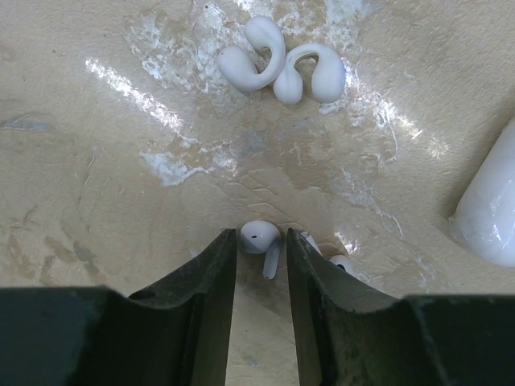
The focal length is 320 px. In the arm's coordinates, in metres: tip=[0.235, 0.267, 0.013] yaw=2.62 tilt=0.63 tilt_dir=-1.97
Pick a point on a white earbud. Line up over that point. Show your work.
White earbud: pixel (260, 235)
Going straight down, the gripper lands at: (260, 235)
Gap right in the image: about -0.001 m
Gap up in the image: about 0.000 m
Image right, in the arm's axes = (cos(yaw), sin(yaw)) = (cos(2.62), sin(2.62)) = (-0.867, 0.498)
Image up, in the arm's axes = (-sin(yaw), cos(yaw)) = (-0.498, -0.867)
Move = gap right * image right + gap up * image up = -0.001 * (-0.867, 0.498) + 0.000 * (-0.498, -0.867) = (0.001, 0.000) m
Target = tip + move = (0.235, 0.267) + (0.001, 0.000) = (0.236, 0.267) m
Distance to move = sqrt(0.001^2 + 0.000^2) = 0.001 m
Lined up before moving (within 0.02 m)? 0.001 < 0.02, so yes
